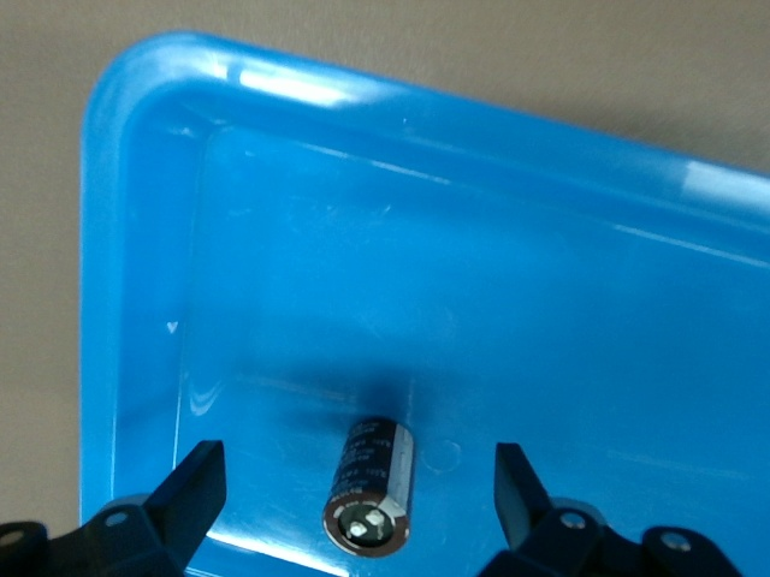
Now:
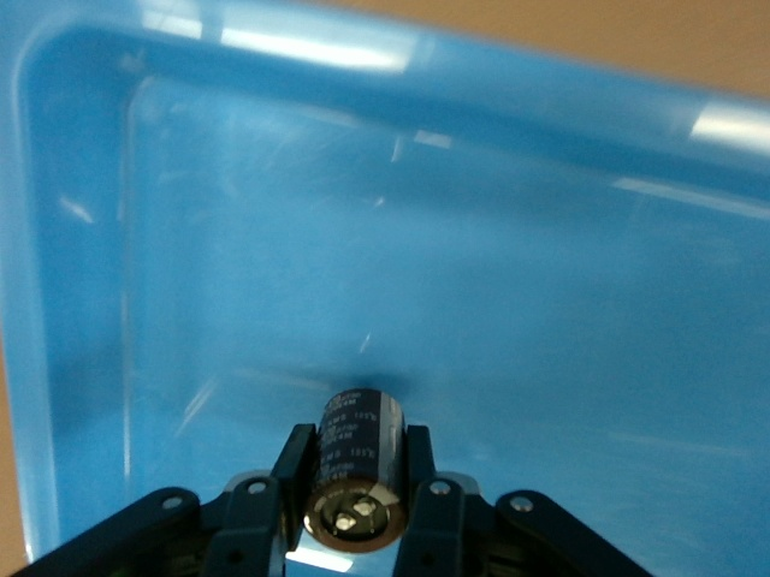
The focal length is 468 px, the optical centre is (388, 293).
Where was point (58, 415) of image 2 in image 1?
[125, 405]
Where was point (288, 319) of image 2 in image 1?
[326, 332]
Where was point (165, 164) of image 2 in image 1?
[230, 194]
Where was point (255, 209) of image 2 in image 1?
[304, 236]
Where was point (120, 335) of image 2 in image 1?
[180, 339]
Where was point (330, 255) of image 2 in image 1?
[366, 278]
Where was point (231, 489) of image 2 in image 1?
on the gripper
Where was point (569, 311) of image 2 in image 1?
[575, 337]
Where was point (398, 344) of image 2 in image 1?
[422, 359]
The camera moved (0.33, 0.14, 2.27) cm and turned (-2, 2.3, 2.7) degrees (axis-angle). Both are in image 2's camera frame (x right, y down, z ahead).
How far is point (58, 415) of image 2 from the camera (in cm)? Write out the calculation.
In image 1: (125, 405)
Lens distortion: small
With the camera's turn undone = (125, 405) rotated by (2, -2.3, -2.7) degrees = (107, 403)
Shift in x = 107 - 58 = 49 px
Pixels from centre = 107 - 388 = -281 px
Depth = (focal length · move right - pixels from centre · move ahead) / shift = (468 · 0.33 - (-281) · 2.27) / 49 = (154.44 - (-637.87)) / 49 = 792.31 / 49 = 16.2 cm
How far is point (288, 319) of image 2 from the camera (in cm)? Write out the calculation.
In image 1: (326, 332)
Lens distortion: small
With the camera's turn undone = (326, 332) rotated by (2, -2.3, -2.7) degrees = (308, 319)
Shift in x = 308 - 288 = 20 px
Pixels from centre = 308 - 388 = -80 px
Depth = (focal length · move right - pixels from centre · move ahead) / shift = (468 · 0.33 - (-80) · 2.27) / 20 = (154.44 - (-181.6)) / 20 = 336.04 / 20 = 16.8 cm
